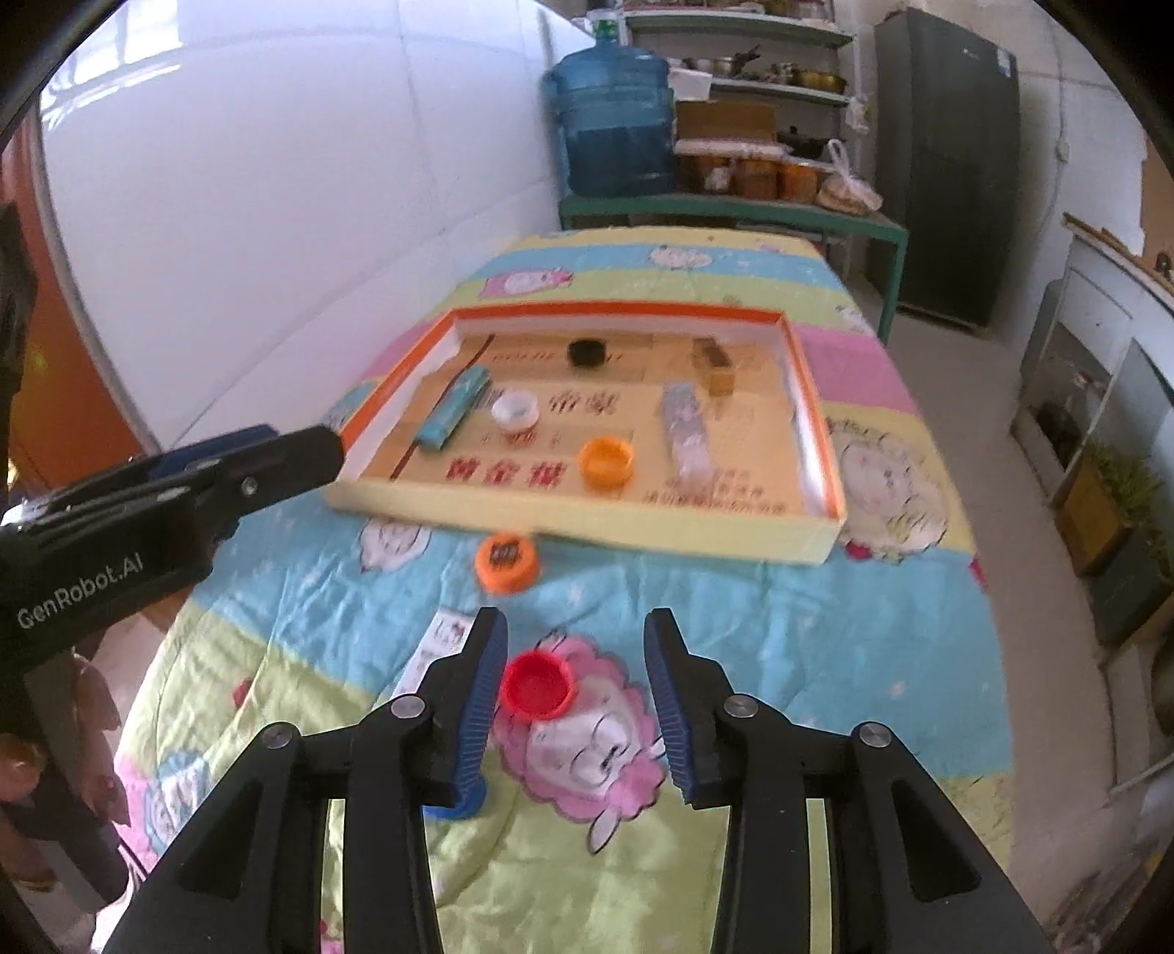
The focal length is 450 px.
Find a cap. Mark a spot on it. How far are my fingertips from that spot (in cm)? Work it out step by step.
Where the fingertips would meet: pixel (583, 627), depth: about 12.9 cm
Cap: pixel (507, 564), depth: about 21.3 cm
Ahead = object depth - fingertip depth = 21.3 - 12.9 = 8.4 cm
Right of the fingertips: about -3.5 cm
Down from the fingertips: about -0.7 cm
Straight-line distance = sqrt(ahead^2 + right^2 + down^2) = sqrt(8.4^2 + (-3.5)^2 + (-0.7)^2) = 9.1 cm
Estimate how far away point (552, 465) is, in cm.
27.0
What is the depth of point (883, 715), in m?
0.147
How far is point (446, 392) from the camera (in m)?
0.336
